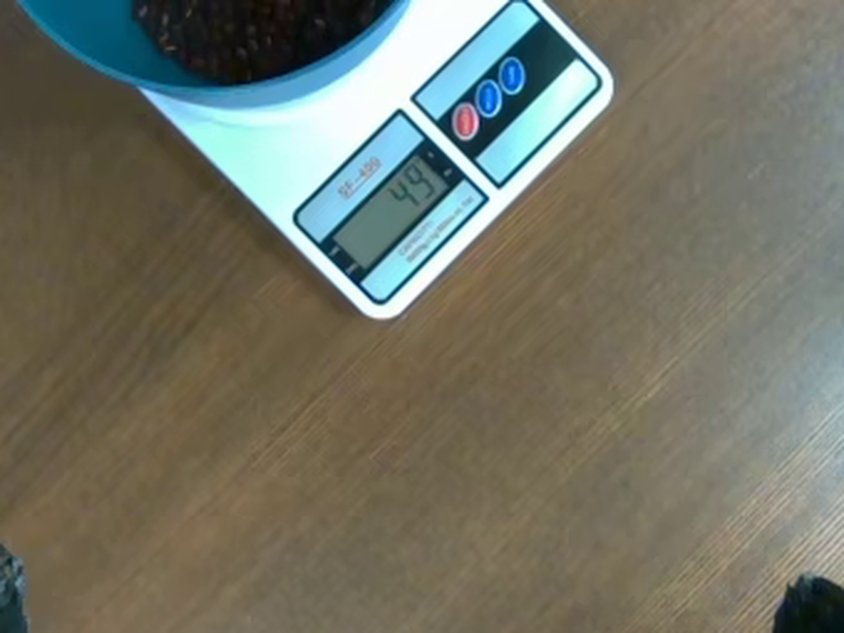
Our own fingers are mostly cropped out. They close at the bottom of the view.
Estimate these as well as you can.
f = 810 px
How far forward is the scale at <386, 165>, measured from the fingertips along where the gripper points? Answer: roughly 276 mm
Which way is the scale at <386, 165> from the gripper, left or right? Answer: left
